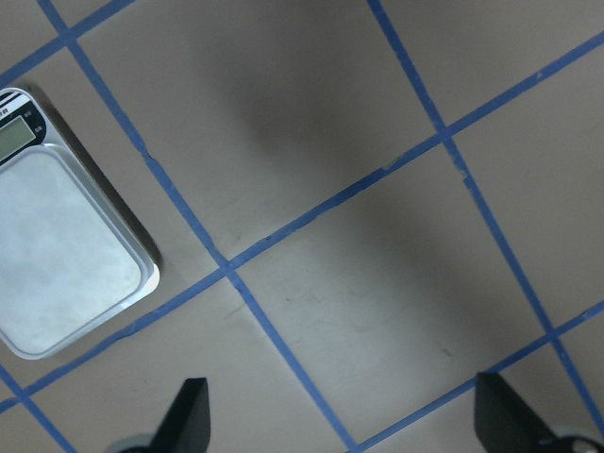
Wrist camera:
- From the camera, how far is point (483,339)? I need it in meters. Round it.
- 0.45 meters.
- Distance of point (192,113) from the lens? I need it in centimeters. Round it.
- 39 centimeters.
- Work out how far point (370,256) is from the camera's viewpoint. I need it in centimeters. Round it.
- 42 centimeters.
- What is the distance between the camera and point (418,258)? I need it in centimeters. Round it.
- 43 centimeters.
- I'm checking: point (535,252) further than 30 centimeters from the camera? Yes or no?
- Yes.
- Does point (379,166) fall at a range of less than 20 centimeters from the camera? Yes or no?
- No.
